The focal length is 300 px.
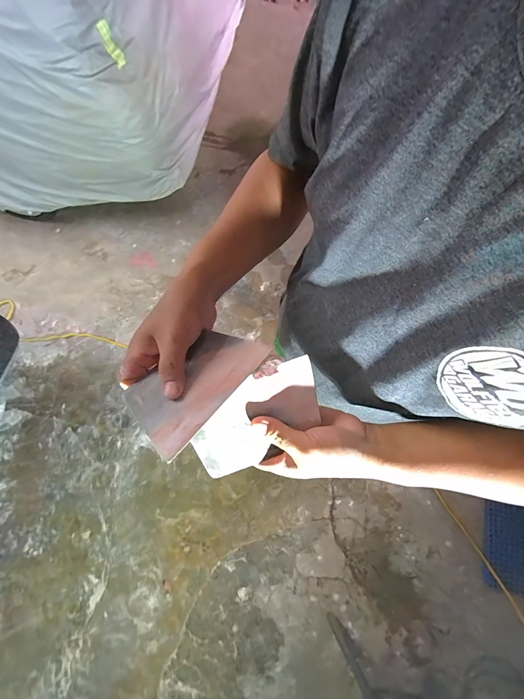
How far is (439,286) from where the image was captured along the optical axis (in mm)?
219

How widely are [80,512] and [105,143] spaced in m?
1.59

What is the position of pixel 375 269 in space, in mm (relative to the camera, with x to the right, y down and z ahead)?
(102, -72, 267)

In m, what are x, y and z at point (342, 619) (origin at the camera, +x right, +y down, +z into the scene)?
(0.320, 1.079, 1.191)

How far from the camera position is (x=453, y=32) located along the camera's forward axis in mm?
162

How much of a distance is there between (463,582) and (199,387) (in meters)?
1.58

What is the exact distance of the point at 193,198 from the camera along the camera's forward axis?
5.611ft

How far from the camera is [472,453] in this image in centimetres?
30.3

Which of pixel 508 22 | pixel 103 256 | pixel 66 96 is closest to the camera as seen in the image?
pixel 508 22

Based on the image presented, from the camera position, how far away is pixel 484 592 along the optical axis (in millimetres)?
1214

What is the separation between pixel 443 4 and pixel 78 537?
1.80m

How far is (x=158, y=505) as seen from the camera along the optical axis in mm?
1341

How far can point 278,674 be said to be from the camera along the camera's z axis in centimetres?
115.0

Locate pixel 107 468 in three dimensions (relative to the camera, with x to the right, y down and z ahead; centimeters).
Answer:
(-72.0, 55.2, 138.7)

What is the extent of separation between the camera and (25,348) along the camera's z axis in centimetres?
158.6

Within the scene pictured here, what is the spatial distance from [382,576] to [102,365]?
1595 mm

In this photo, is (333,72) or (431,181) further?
(333,72)

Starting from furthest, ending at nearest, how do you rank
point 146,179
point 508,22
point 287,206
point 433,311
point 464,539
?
point 146,179, point 464,539, point 287,206, point 433,311, point 508,22

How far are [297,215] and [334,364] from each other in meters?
0.21

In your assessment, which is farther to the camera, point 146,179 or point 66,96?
point 146,179

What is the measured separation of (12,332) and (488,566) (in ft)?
6.98

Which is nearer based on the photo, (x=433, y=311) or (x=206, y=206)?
(x=433, y=311)

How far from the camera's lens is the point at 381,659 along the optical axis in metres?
1.14
